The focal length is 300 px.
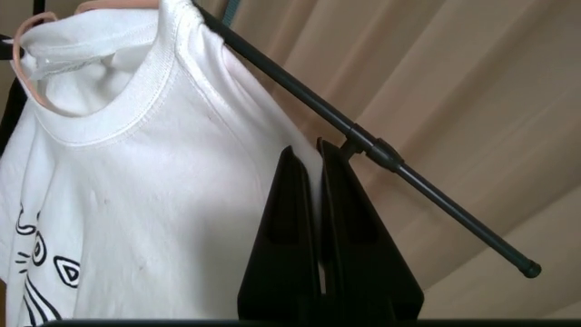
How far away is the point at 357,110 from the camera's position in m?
0.621

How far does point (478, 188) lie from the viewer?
1.858 ft

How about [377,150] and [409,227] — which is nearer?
[377,150]

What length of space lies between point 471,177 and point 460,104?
147 mm

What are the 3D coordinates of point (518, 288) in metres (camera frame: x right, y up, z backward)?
(0.481, -0.258, -0.605)

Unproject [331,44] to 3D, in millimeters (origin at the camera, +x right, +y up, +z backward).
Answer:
(85, 244, -585)

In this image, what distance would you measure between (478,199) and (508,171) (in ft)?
0.255

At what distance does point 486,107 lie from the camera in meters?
0.506

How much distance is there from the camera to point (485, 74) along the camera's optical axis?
489 mm

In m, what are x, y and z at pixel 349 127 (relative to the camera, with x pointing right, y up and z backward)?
(0.085, 0.054, -0.417)

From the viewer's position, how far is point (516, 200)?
53.8cm

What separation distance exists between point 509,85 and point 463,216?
10.21 inches

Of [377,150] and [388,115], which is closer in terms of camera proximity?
[377,150]

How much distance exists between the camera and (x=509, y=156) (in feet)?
1.698

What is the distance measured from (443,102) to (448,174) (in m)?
0.149

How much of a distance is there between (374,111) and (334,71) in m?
0.118

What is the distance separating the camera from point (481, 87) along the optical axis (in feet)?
1.636

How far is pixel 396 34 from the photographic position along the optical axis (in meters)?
0.525

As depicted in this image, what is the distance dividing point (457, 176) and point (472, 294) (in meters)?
0.306

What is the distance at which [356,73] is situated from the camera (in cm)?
58.9
